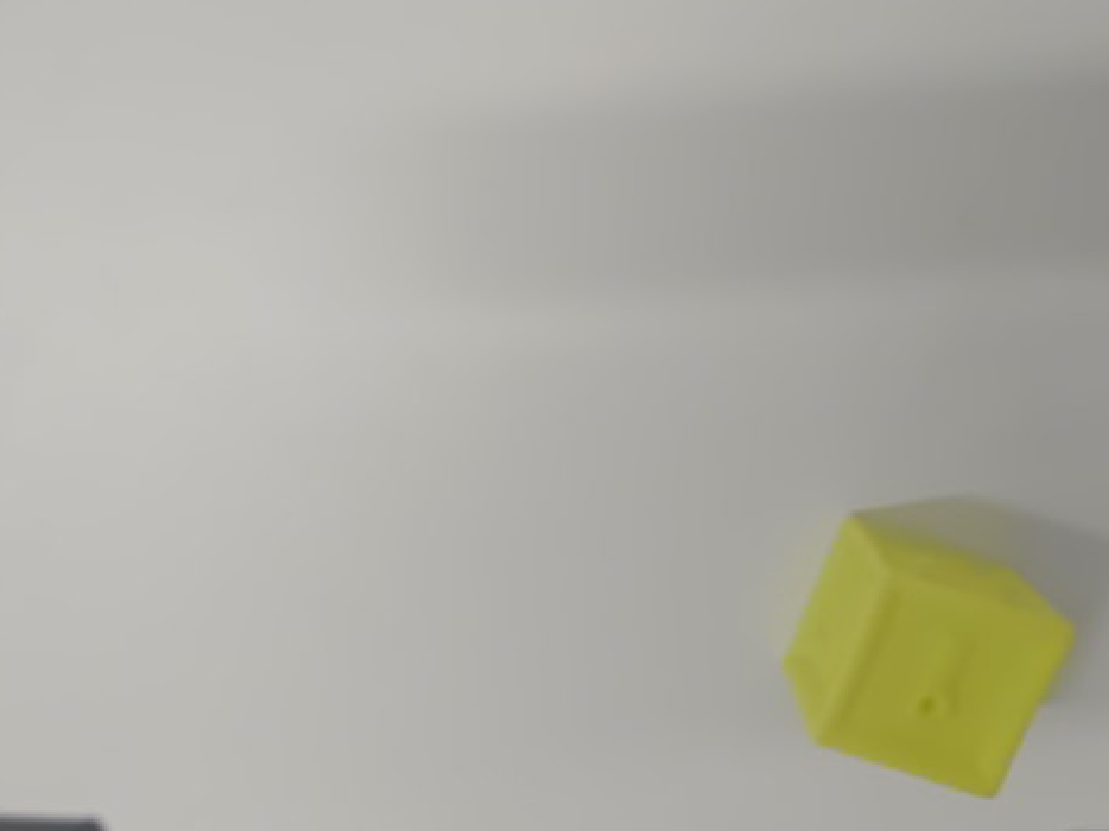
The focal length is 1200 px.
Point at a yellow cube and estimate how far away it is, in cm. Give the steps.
Position in the image: (927, 656)
Edge pixels: (807, 605), (1034, 714)
Size in pixels = sqrt((1034 - 807)^2 + (714 - 605)^2) = 252 px
Actual size ≈ 7.0 cm
Distance = focal length * actual size / size in pixels = 1200 * 7.0 / 252 = 33.3 cm
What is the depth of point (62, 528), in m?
0.363
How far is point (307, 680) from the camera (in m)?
0.379
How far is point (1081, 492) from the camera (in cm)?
36.4
